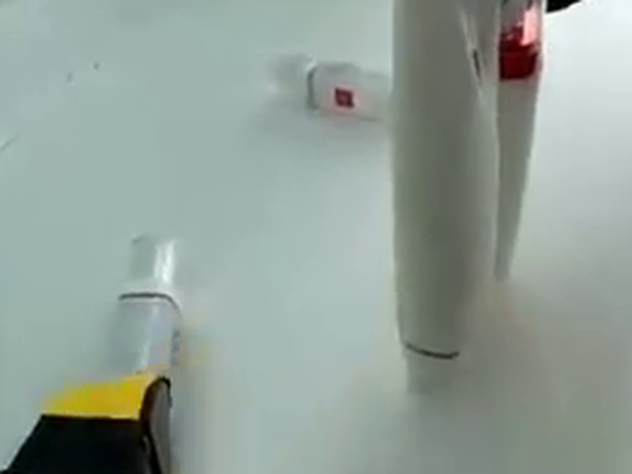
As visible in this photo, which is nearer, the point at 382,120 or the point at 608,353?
the point at 608,353

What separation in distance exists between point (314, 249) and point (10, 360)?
0.182 m

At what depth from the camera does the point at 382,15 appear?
0.507 metres

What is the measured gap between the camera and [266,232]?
11.35 inches

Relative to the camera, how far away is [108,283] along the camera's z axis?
0.897 feet

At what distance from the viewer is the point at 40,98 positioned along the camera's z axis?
0.461 m

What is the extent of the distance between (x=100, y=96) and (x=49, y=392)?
0.304 meters

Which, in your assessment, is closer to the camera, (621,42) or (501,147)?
(501,147)

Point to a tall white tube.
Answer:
[441,125]

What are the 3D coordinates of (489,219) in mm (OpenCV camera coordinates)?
(52, -4, 149)

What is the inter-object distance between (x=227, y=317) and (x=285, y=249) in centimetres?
5.1

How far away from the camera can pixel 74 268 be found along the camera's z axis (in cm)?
28.3

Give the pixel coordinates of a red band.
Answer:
(518,52)

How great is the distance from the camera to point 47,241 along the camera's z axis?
0.303 m

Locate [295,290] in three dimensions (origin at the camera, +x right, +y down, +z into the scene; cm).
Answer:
(-1.1, 2.7, 25.6)

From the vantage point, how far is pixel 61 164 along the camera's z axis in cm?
36.5

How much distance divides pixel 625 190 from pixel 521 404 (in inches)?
6.32

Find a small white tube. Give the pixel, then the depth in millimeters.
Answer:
(147, 295), 226 millimeters

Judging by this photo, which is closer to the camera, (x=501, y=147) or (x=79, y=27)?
(x=501, y=147)

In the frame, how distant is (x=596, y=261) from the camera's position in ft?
0.776
